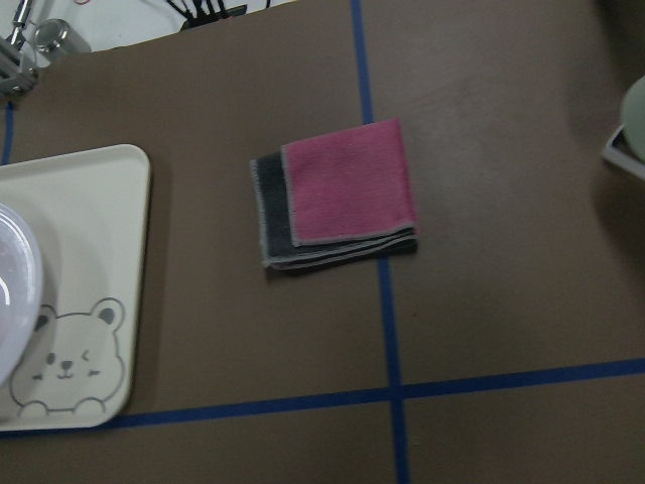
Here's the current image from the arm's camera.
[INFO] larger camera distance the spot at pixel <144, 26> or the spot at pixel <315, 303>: the spot at pixel <144, 26>
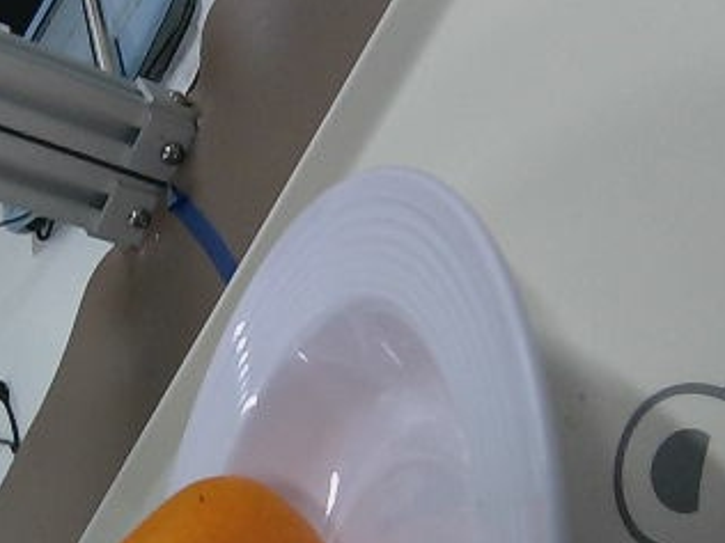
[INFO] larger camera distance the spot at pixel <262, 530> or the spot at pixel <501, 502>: the spot at pixel <262, 530>
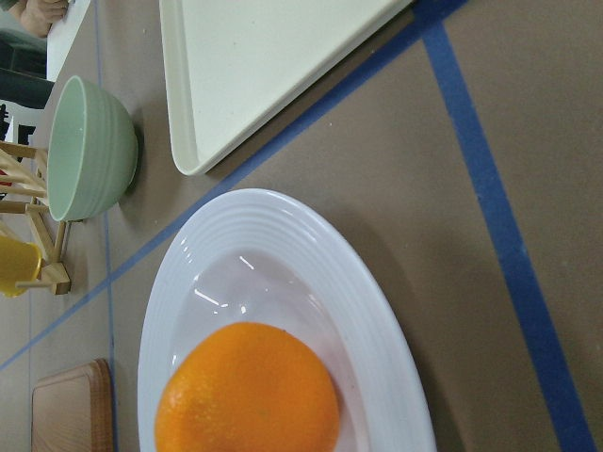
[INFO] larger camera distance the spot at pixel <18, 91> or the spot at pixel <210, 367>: the spot at pixel <18, 91>
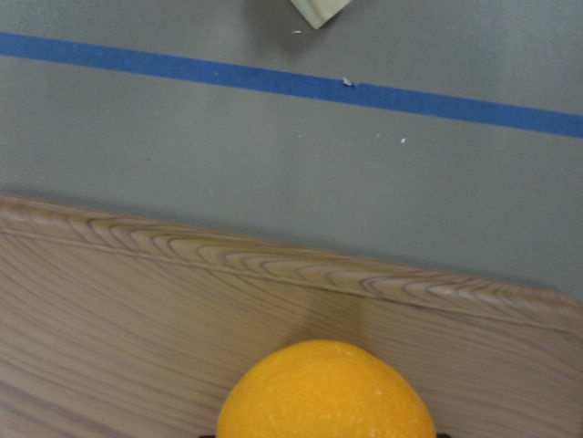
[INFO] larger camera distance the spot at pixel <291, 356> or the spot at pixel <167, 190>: the spot at pixel <167, 190>
